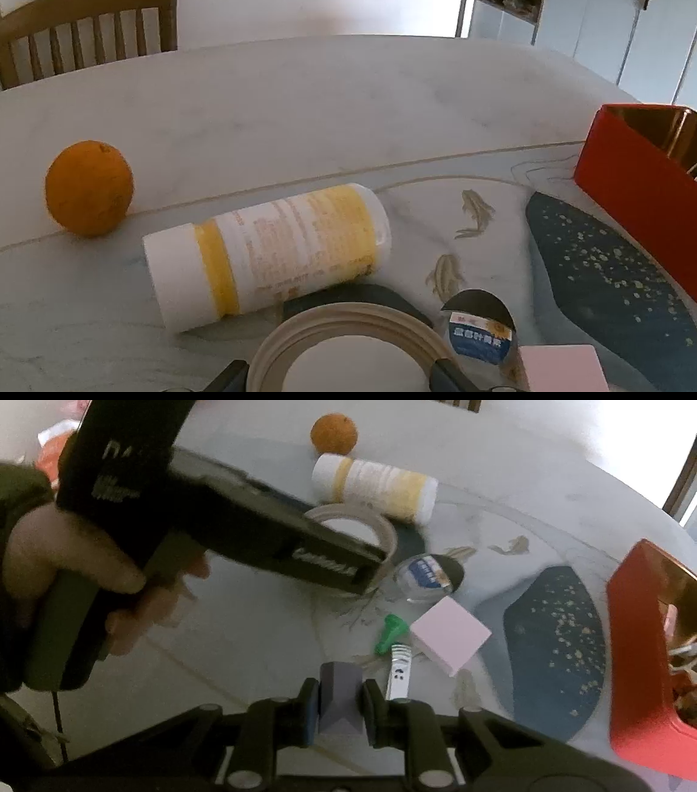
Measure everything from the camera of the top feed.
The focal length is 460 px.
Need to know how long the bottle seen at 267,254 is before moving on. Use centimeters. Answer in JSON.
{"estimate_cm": 10.4}

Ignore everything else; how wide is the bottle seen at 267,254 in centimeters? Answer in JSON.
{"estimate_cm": 4.2}

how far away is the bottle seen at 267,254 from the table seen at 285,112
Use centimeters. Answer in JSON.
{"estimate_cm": 21.0}

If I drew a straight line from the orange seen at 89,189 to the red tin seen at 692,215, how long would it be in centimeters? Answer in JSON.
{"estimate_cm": 35.3}

